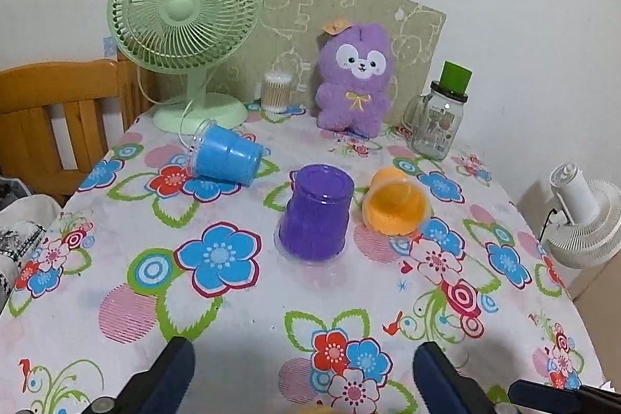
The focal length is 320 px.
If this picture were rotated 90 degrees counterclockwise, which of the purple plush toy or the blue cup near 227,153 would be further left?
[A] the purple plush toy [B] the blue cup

[A] the purple plush toy

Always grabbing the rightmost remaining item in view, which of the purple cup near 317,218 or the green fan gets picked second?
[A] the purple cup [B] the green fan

[B] the green fan

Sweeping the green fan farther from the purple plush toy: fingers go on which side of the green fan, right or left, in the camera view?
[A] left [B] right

[B] right

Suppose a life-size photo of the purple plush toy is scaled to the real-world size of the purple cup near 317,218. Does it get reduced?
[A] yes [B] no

[A] yes

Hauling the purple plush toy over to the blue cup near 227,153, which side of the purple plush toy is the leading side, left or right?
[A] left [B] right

[A] left

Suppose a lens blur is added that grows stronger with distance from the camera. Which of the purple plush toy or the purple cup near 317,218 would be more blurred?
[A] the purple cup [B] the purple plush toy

[B] the purple plush toy

